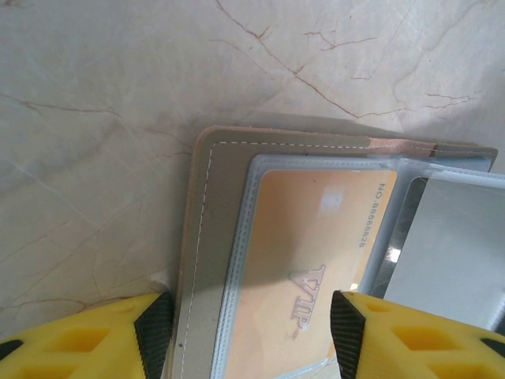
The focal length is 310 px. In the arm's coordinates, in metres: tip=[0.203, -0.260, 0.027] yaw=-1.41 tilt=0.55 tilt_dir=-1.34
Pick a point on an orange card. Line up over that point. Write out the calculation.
Orange card: pixel (307, 260)
Spot straight below the gripper: (242, 297)
Gap right in the image ≈ 0.024 m
Gap up in the image ≈ 0.006 m
Image right, in the arm's axes = (cos(yaw), sin(yaw)) = (cos(-1.41), sin(-1.41)) = (0.160, -0.987)
Image up, in the arm's axes = (-sin(yaw), cos(yaw)) = (0.987, 0.160)
Move = gap right × image right + gap up × image up = 0.024 × (0.160, -0.987) + 0.006 × (0.987, 0.160) = (0.010, -0.023) m
New position = tip + move = (0.203, -0.260) + (0.010, -0.023) = (0.213, -0.283) m
Distance to move = √(0.010² + (-0.023)²) = 0.025 m
Lined up already (within 0.02 m)? 0.025 ≥ 0.02, so no
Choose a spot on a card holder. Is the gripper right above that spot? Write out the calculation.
Card holder: pixel (206, 260)
Spot straight below the gripper: (242, 297)
Gap right in the image ≈ -0.011 m
Gap up in the image ≈ 0.016 m
Image right, in the arm's axes = (cos(yaw), sin(yaw)) = (cos(-1.41), sin(-1.41)) = (0.160, -0.987)
Image up, in the arm's axes = (-sin(yaw), cos(yaw)) = (0.987, 0.160)
Move = gap right × image right + gap up × image up = -0.011 × (0.160, -0.987) + 0.016 × (0.987, 0.160) = (0.014, 0.013) m
New position = tip + move = (0.203, -0.260) + (0.014, 0.013) = (0.217, -0.247) m
Distance to move = √(0.014² + 0.013²) = 0.019 m
Lined up (within 0.02 m)? 0.019 < 0.02, so yes
